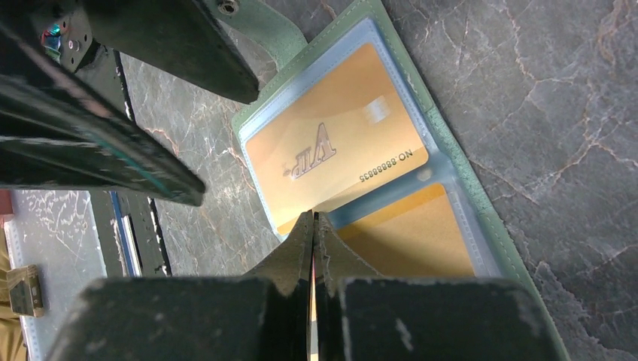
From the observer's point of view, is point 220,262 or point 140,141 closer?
point 140,141

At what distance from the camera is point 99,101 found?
86 mm

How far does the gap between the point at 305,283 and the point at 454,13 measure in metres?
0.111

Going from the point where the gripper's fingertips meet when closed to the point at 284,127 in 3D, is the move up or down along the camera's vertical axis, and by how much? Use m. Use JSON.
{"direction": "up", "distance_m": 0.043}

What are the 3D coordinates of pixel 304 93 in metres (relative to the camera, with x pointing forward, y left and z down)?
(0.152, 0.006, -0.041)

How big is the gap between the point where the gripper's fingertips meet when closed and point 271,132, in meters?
0.049

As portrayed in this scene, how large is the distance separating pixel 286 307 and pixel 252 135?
13.9 centimetres

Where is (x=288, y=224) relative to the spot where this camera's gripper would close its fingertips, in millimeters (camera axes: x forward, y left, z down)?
(11, 13, 4)

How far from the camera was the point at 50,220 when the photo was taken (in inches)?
16.92

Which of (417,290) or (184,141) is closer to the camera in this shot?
(417,290)

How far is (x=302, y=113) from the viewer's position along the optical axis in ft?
0.501

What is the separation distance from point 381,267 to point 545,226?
0.192ft

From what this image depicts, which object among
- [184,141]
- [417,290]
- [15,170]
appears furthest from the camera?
[184,141]

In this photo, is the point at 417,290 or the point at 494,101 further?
the point at 494,101

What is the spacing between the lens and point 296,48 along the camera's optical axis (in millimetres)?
161

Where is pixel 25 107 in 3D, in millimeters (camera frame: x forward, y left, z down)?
(84, 75, -19)

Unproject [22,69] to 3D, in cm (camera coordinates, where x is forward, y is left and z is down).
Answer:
(7.3, 6.7, -2.5)

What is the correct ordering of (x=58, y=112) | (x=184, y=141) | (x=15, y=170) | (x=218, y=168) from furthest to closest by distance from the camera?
(x=184, y=141), (x=218, y=168), (x=15, y=170), (x=58, y=112)

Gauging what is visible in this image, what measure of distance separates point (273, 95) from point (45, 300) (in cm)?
53.6

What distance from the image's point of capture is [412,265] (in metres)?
0.122

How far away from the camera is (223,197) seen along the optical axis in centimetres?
21.0

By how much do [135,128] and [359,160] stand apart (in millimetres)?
82

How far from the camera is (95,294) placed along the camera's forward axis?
3.3cm

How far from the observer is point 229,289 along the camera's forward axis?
3.3cm

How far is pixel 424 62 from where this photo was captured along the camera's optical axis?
12.7 centimetres

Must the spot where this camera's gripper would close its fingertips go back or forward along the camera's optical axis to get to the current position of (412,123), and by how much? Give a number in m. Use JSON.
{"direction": "back", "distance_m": 0.026}
